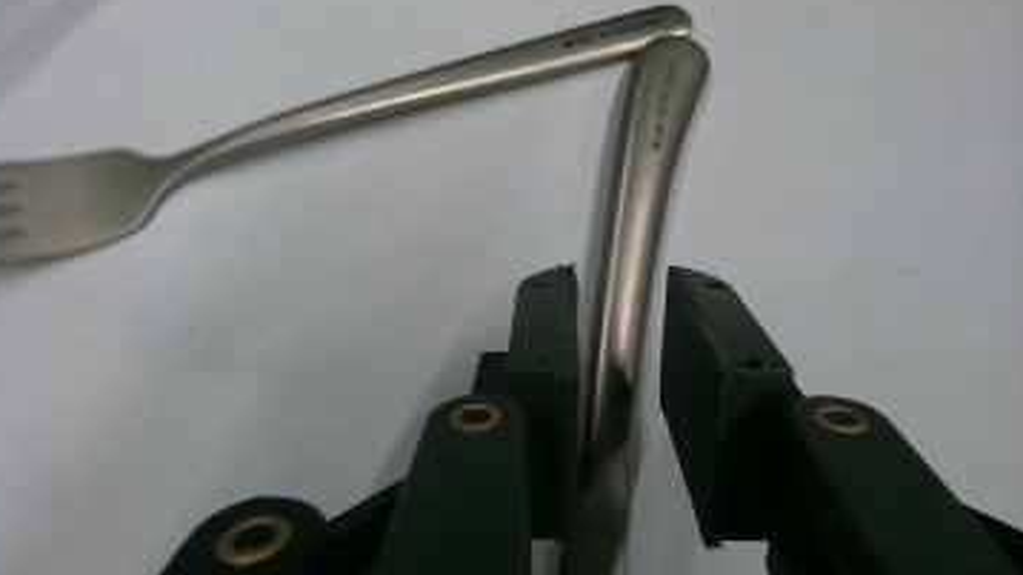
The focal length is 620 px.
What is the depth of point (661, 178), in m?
0.139
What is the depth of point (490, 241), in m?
0.133
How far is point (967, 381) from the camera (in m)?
0.129
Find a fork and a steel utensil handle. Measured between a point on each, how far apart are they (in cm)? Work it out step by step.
Fork: pixel (50, 207), depth ≈ 12.3 cm
Steel utensil handle: pixel (581, 47), depth ≈ 15.3 cm
Gap in the image plane ≈ 11.5 cm
Depth gap = 15.3 - 12.3 = 3.0 cm
Distance = √(gap in the image plane² + depth gap²) = √(11.5² + 3.0²) = 11.9 cm
